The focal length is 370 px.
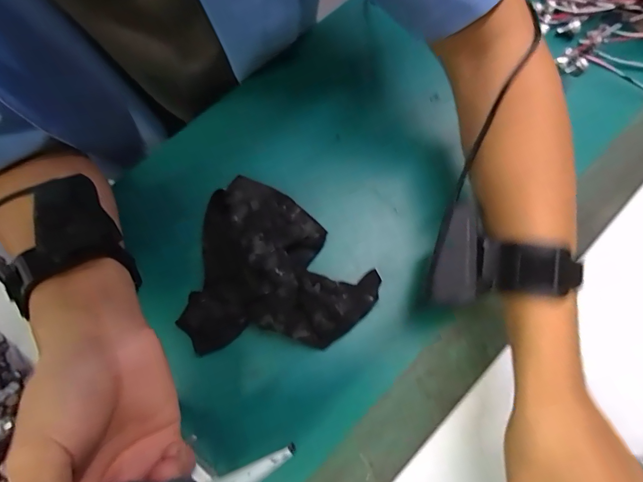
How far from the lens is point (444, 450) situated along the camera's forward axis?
12.15 inches

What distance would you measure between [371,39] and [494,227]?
26.8 cm

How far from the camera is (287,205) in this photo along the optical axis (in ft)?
1.083

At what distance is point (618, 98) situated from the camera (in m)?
0.367

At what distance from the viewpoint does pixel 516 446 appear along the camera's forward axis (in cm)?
21.5

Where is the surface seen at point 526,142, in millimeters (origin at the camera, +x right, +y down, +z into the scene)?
(133, -63, 233)

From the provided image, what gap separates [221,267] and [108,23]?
7.29 inches

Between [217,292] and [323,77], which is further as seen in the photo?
[323,77]

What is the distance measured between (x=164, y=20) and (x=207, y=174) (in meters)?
0.180

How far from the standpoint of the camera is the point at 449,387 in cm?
30.9

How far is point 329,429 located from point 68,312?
20.4 cm

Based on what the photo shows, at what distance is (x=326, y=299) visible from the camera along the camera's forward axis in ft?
1.000

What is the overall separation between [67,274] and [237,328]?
126mm

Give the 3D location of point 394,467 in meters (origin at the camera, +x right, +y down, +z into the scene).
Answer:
(0.059, 0.181, 0.295)

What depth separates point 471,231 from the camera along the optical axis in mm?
245

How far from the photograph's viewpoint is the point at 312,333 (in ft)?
1.017

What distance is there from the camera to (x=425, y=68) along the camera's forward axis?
0.380 m

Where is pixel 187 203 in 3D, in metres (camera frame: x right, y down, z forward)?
(-0.145, -0.041, 0.420)

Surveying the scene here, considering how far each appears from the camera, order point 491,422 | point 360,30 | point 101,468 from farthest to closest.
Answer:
point 360,30 > point 491,422 > point 101,468

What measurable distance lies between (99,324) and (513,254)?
244 millimetres

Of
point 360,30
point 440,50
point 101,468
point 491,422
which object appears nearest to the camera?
point 101,468

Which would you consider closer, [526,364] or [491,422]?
[526,364]

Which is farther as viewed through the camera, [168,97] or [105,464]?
[168,97]
